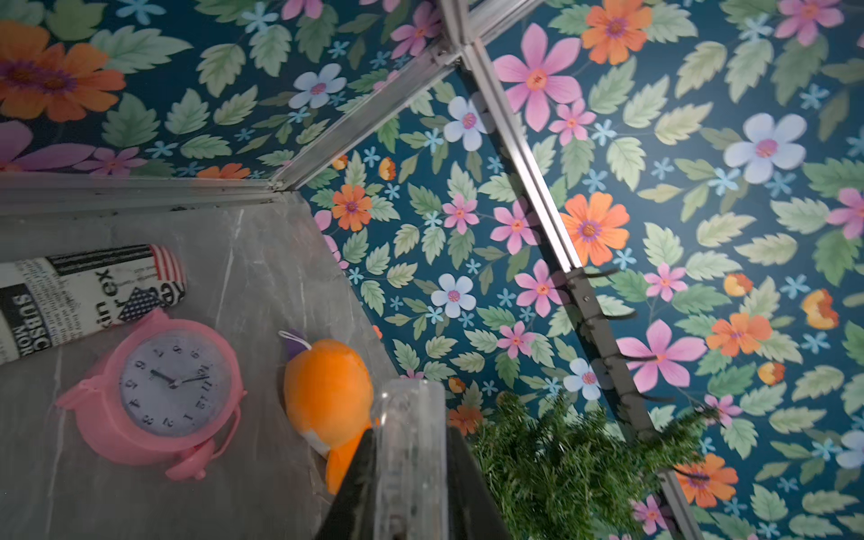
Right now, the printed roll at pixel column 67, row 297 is 0.285m from the gripper tips.
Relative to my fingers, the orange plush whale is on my left.
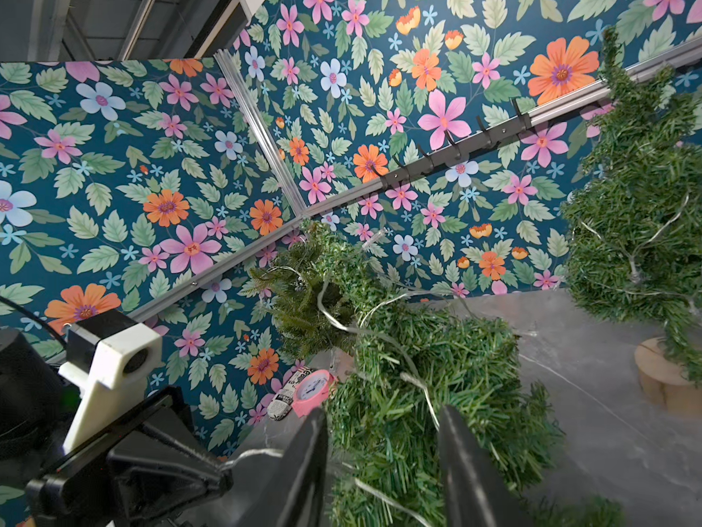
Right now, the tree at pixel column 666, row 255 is 0.410m from the gripper tips.
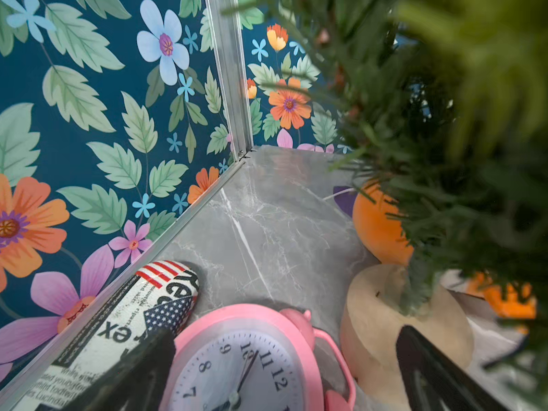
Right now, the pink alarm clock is 0.074m from the gripper tips.
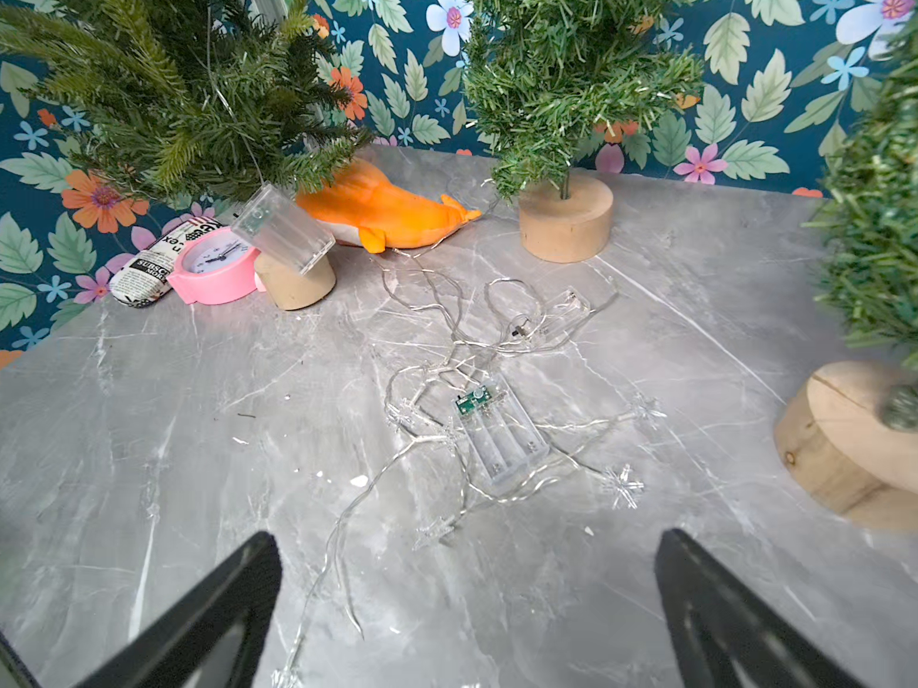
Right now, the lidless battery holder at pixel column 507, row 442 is 0.235m from the gripper tips.
